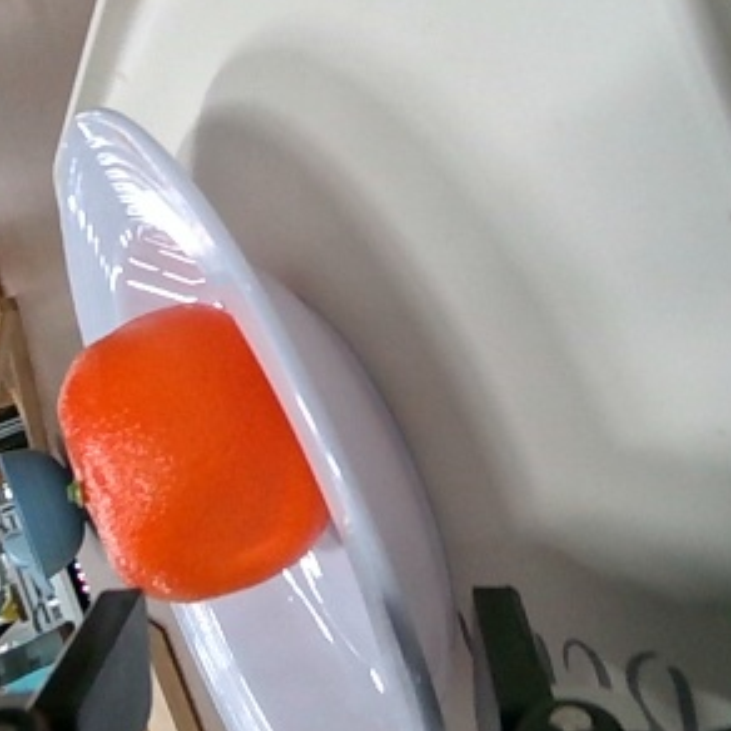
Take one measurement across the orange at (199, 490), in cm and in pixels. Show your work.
True span ≈ 6.7 cm
Edge pixels: (123, 328), (246, 588)
Span in the image = sqrt((246 - 123)^2 + (588 - 328)^2) = 288 px
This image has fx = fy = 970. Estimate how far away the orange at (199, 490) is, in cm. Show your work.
Distance = focal length * true span / span in the image = 970 * 6.7 / 288 = 22.6 cm
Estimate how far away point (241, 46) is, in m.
0.23
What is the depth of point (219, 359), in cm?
21.8
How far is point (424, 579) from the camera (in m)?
0.19
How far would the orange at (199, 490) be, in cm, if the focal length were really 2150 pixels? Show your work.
Distance = focal length * true span / span in the image = 2150 * 6.7 / 288 = 50.0 cm
